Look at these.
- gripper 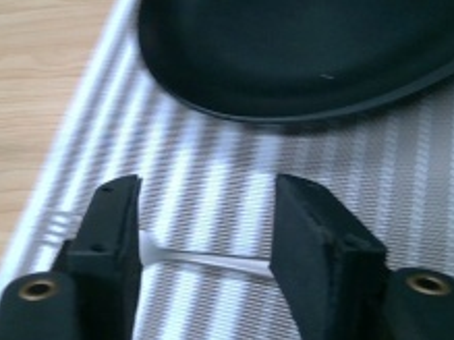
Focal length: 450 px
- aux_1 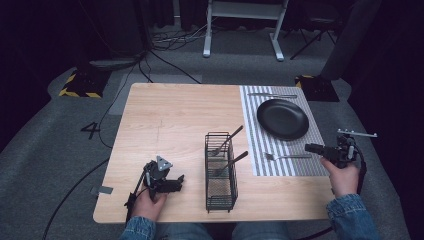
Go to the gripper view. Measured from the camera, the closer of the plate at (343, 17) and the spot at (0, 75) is the plate at (343, 17).
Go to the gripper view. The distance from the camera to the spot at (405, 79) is 0.191 m.
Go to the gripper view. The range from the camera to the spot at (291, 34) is 0.245 m.
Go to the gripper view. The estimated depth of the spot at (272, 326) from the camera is 0.187 m.
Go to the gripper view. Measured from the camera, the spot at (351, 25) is 0.235 m away.
